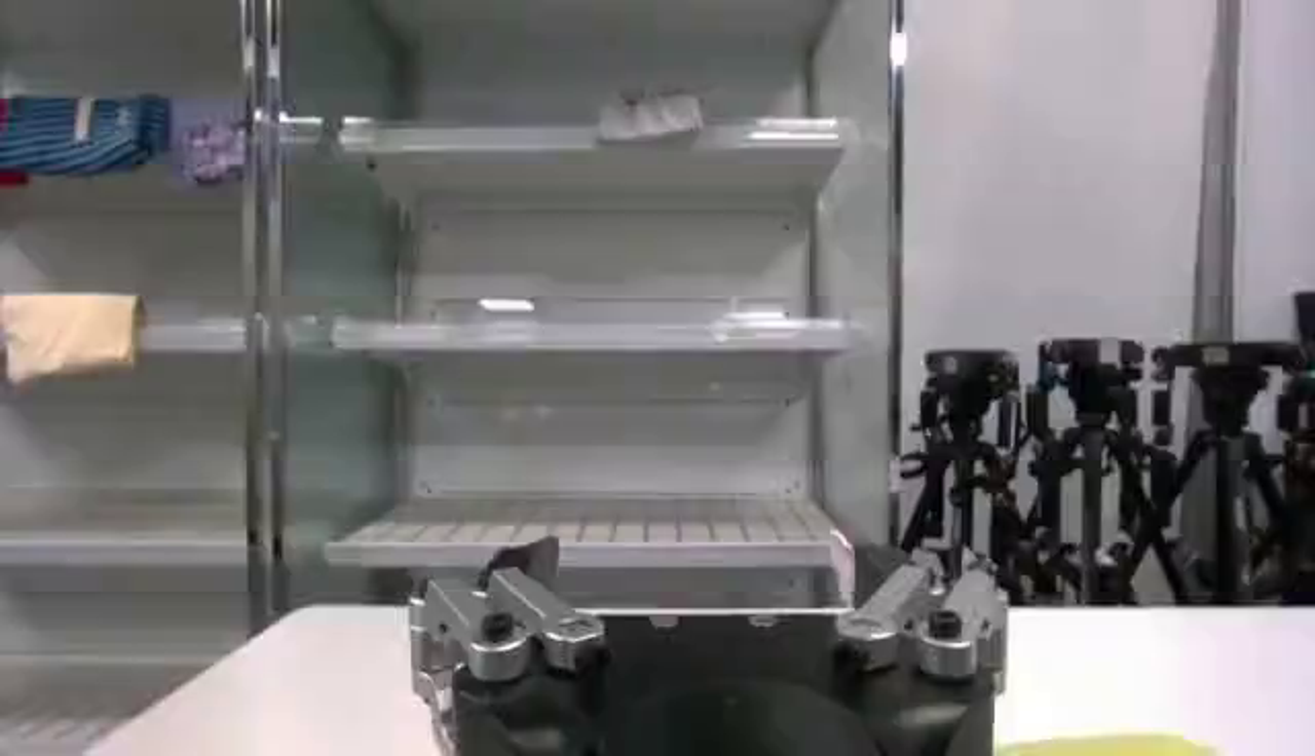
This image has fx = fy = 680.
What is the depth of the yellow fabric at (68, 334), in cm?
116.8
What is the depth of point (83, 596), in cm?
142.0
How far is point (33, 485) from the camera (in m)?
1.466
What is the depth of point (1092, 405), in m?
1.314
